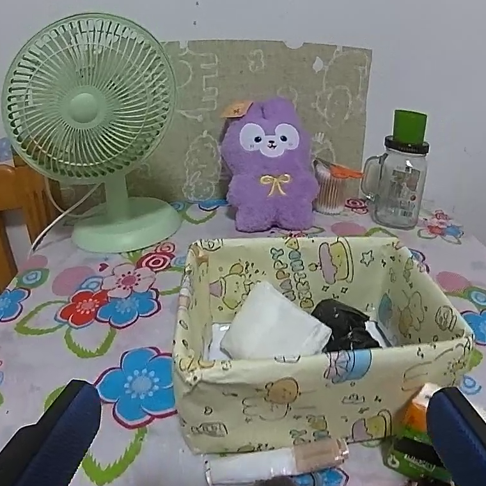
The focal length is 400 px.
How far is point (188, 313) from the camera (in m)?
0.264
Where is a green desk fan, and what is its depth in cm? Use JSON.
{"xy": [88, 97], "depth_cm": 37.9}
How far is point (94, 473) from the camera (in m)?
0.246
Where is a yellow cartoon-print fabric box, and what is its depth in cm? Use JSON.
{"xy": [241, 403], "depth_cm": 23.0}
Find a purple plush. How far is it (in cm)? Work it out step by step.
Pixel: (265, 146)
Endpoints: (231, 172), (311, 161)
Size in the image = √((311 − 231)² + (172 − 161)²) = 81 px
Actual size ≈ 12.4 cm
Depth = focal length × actual size ÷ size in the image = 400 × 12.4 ÷ 81 = 61.2 cm
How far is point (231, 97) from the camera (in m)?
0.619
